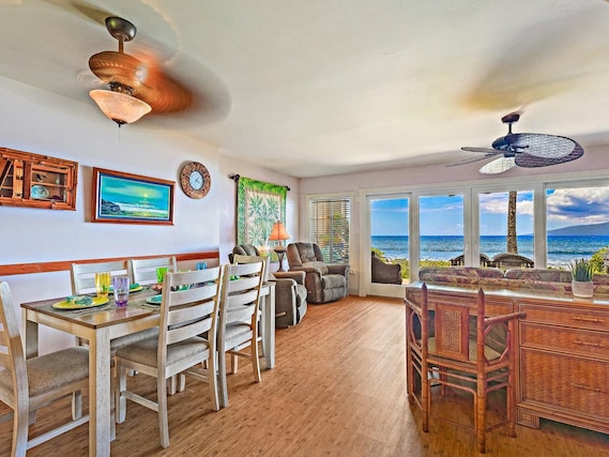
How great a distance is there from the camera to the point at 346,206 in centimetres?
645

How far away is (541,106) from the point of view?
309 cm

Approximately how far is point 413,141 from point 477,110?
1071mm

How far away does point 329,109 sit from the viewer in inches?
121

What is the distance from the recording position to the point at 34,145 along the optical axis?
2.52 metres

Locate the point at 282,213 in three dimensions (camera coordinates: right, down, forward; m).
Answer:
(-0.48, -0.31, 6.26)

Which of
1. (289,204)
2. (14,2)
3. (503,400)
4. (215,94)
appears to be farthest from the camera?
(289,204)

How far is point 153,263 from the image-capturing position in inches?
109

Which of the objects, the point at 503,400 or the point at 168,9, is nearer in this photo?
the point at 168,9

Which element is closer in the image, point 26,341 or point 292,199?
point 26,341

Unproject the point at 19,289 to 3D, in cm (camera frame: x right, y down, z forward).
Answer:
(-238, 51, 243)

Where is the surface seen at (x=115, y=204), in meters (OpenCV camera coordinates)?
(-1.99, -0.25, 3.10)

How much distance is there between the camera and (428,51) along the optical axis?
2.12 m

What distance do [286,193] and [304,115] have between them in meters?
3.25

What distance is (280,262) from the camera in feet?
18.4

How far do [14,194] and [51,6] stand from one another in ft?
5.09

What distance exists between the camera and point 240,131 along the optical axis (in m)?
3.70

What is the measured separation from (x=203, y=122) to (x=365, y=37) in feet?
6.76

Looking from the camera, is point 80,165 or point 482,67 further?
point 80,165

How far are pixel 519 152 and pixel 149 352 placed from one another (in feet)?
11.9

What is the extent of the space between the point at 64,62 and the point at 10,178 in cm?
105

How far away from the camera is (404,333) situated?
3.75 meters

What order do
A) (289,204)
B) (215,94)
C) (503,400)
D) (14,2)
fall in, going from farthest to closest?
(289,204), (215,94), (503,400), (14,2)
